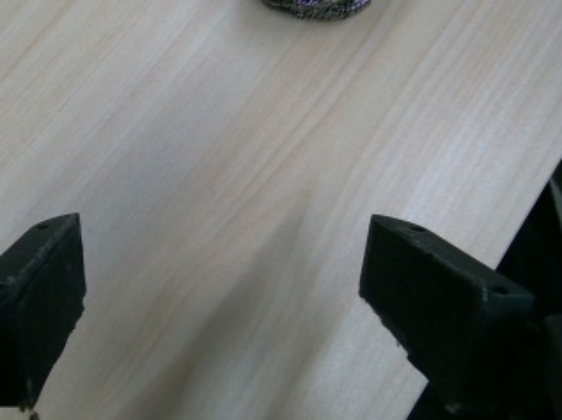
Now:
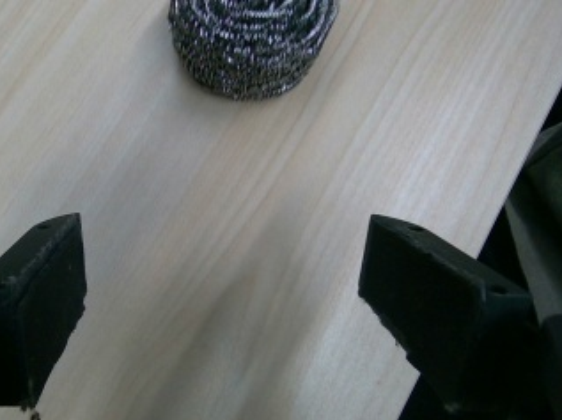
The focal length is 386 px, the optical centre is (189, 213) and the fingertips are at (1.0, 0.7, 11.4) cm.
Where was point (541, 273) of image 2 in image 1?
out of view
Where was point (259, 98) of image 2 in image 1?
[326, 17]
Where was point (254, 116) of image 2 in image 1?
[317, 38]
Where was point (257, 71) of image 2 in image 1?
out of view
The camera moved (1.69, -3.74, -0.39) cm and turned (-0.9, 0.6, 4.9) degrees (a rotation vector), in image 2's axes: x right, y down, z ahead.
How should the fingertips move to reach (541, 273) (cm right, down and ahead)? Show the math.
Match in image 1: out of view, so can't triangulate
Depth ≈ 23.5 cm
Right of the camera ≈ 21.6 cm
Down from the camera ≈ 3.7 cm
From the fingertips = (right, down, depth) - fingertips = (21.6, 3.7, 23.5) - (1.0, 0.7, 11.4) = (20.6, 3.0, 12.1) cm
Would the fingertips close on that exact spot? no
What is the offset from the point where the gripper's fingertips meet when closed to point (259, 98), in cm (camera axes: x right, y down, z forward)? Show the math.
Match in image 1: (326, 17)
Lens distortion: small
With the camera's turn undone = (326, 17) rotated by (0.9, -0.6, -4.9) degrees = (305, -1)
Shift in y = -1 - 98 = -99 px
Pixels from centre = -1 - 213 = -214 px
Depth = (focal length × move down - pixels from centre × move ahead) / shift = (386 × (-3.74) - (-214) × (-0.39)) / (-99) = (-1443.64 - 83.46) / (-99) = -1527.1 / (-99) = 15.4 cm
Right of the camera = (x - centre x) × depth / focal length = (259 - 189) × 15.4 / 386 = 2.8 cm
Down from the camera = (y - centre y) × depth / focal length = (98 - 213) × 15.4 / 386 = -4.6 cm
From the fingertips = (right, down, depth) - fingertips = (2.8, -4.6, 15.4) - (1.0, 0.7, 11.4) = (1.8, -5.3, 4.0) cm
Would the fingertips close on that exact spot? no
